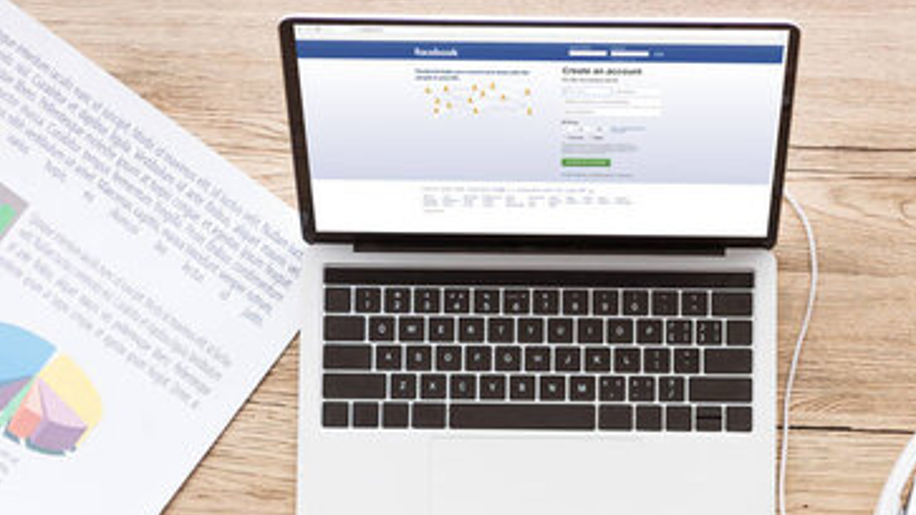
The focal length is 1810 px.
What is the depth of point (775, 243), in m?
1.156
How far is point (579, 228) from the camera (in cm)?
113.1
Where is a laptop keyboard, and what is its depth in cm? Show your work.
Position in the image: (536, 349)
Endpoints: (324, 349), (753, 359)
Size in the image = sqrt((753 - 324)^2 + (359 - 349)^2) = 429 px
Actual size ≈ 27.3 cm
Distance = focal length * actual size / size in the image = 1810 * 27.3 / 429 = 115.2 cm
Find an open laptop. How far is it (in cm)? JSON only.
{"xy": [538, 296], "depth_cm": 115.2}
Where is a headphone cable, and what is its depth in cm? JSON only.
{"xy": [788, 412], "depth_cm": 116.6}
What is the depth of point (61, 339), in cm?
116.3
